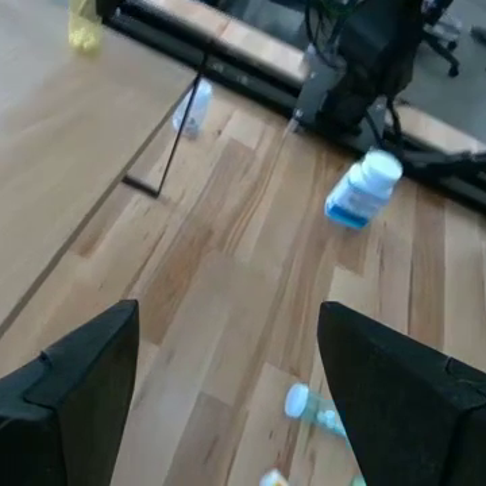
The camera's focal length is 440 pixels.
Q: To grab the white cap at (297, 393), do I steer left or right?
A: right
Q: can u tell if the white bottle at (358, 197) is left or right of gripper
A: right
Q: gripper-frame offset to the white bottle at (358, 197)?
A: right: 16.4 centimeters / down: 5.7 centimeters / forward: 36.8 centimeters
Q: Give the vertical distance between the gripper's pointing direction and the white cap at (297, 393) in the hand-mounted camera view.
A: down: 18.0 centimeters
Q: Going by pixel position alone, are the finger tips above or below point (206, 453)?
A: above
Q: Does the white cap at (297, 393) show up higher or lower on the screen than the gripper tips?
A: lower
